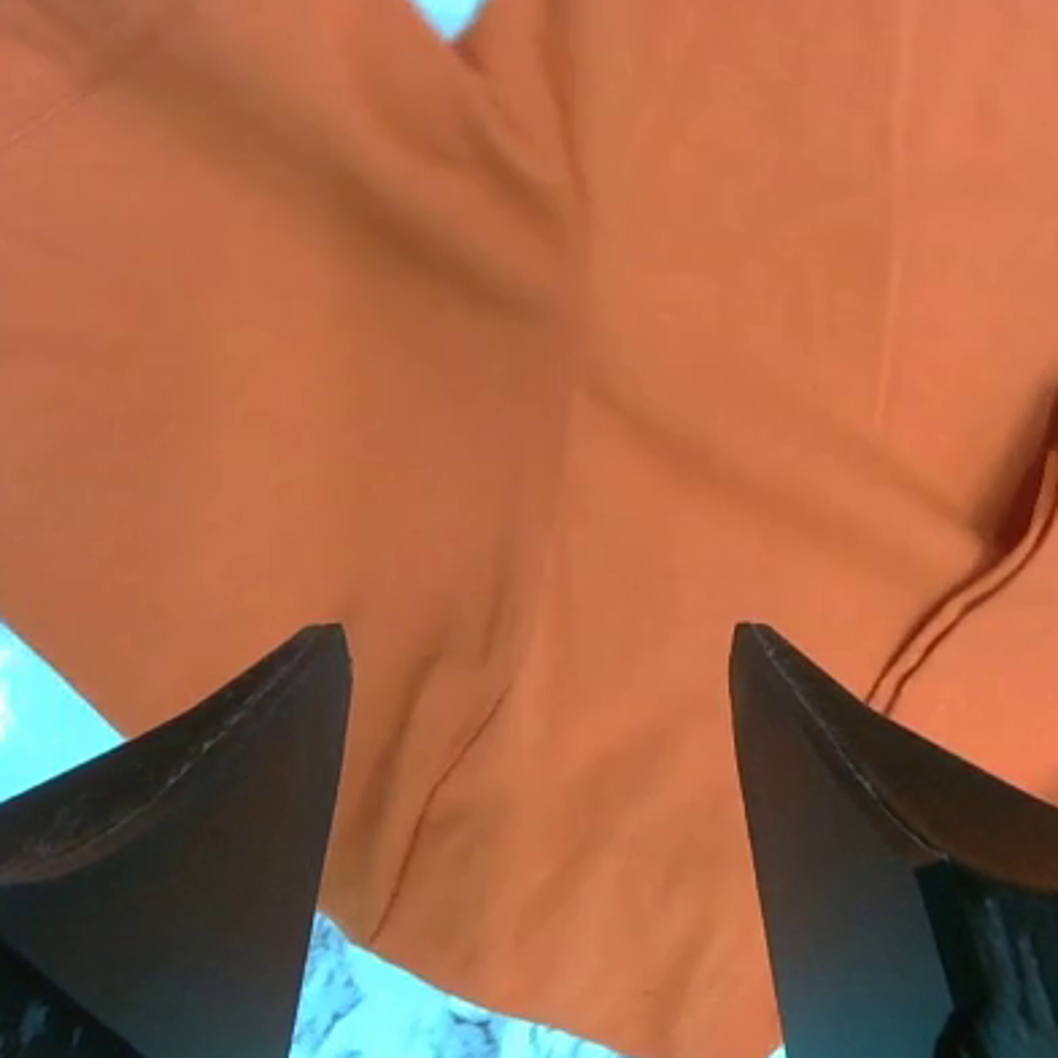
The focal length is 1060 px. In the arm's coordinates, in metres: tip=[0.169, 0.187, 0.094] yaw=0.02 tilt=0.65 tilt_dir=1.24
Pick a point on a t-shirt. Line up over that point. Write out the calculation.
T-shirt: pixel (789, 209)
Spot straight below the gripper: (454, 508)
Gap right in the picture ≈ 0.073 m
Gap up in the picture ≈ 0.061 m
Picture right, in the arm's axes = (cos(yaw), sin(yaw)) = (cos(0.02), sin(0.02)) = (1.000, 0.020)
Picture up, in the arm's axes = (-sin(yaw), cos(yaw)) = (-0.020, 1.000)
Move = gap right * picture right + gap up * picture up = 0.073 * (1.000, 0.020) + 0.061 * (-0.020, 1.000) = (0.072, 0.062) m
Goal = tip + move = (0.169, 0.187) + (0.072, 0.062) = (0.241, 0.249) m
Length of the move = sqrt(0.072^2 + 0.062^2) = 0.095 m
Lined up before moving (within 0.02 m)? 0.095 >= 0.02, so no
